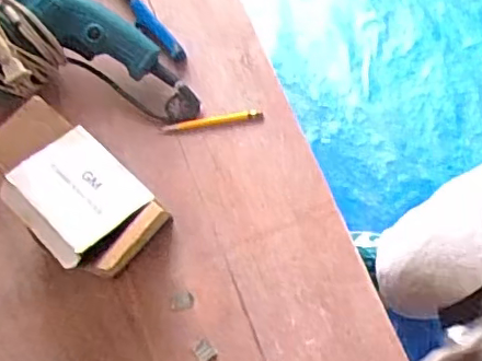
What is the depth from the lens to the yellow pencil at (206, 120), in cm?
74.4
